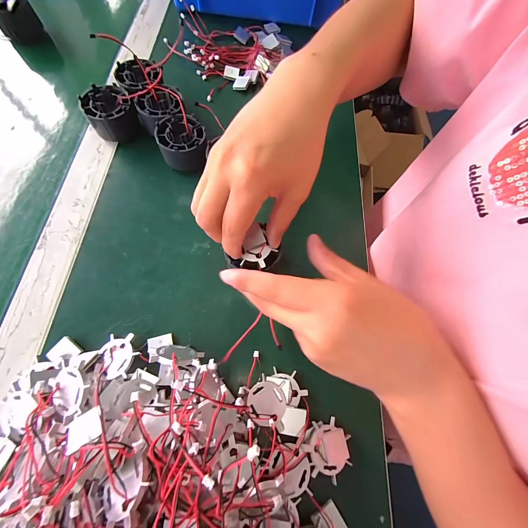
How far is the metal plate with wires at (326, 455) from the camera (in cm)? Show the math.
Edges: (333, 416), (333, 484)
Actual span ≈ 5.4 cm
Apparent span = 484 − 416 = 68 px
Focal length ≈ 250 px
Depth = focal length × actual span ÷ apparent span = 250 × 5.4 ÷ 68 = 19.9 cm
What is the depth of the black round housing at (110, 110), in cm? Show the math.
Edges: (91, 85), (131, 141)
Actual span ≈ 7.9 cm
Apparent span = √((131 − 91)² + (141 − 85)²) = 69 px
Depth = focal length × actual span ÷ apparent span = 250 × 7.9 ÷ 69 = 28.6 cm
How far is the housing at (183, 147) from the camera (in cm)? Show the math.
Edges: (180, 114), (180, 172)
Actual span ≈ 6.5 cm
Apparent span = 172 − 114 = 58 px
Depth = focal length × actual span ÷ apparent span = 250 × 6.5 ÷ 58 = 28.0 cm
